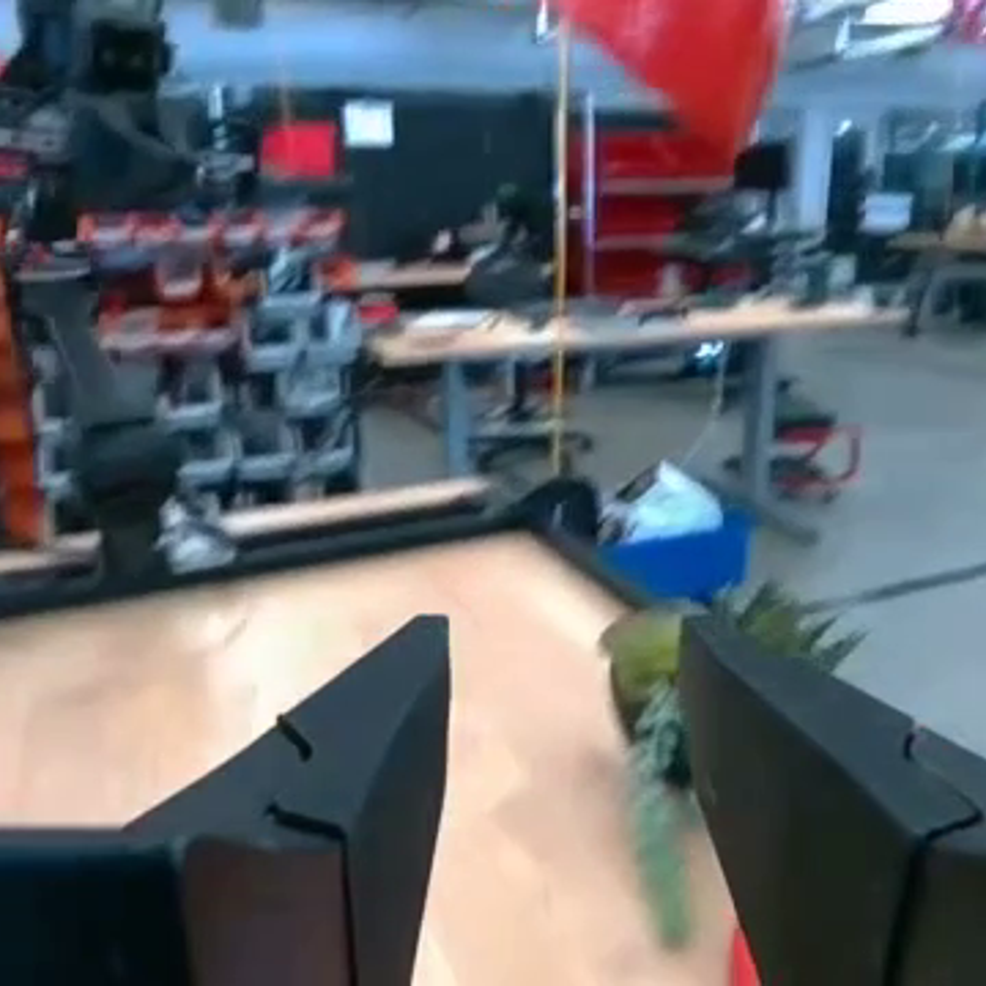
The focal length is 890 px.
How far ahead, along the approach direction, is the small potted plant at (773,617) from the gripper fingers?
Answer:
310 mm.
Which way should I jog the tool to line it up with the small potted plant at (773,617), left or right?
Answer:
Right.
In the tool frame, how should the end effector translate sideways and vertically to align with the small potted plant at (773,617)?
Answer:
142 mm right and 162 mm down.
